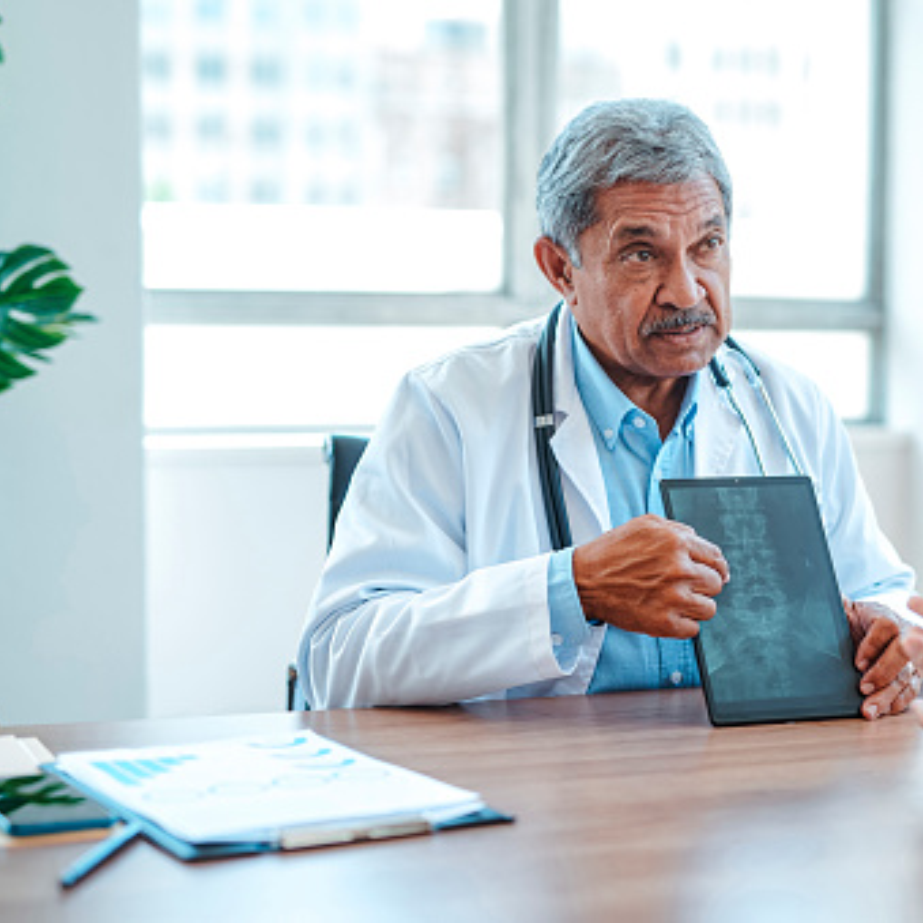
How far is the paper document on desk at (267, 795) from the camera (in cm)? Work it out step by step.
Edges: (52, 765), (482, 808)
Physical span ≈ 35.8 cm
Span in pixels = √((482 − 52)² + (808 − 765)²) = 432 px
Focal length ≈ 1600 px
Distance = focal length × physical span ÷ span in pixels = 1600 × 35.8 ÷ 432 = 132.6 cm
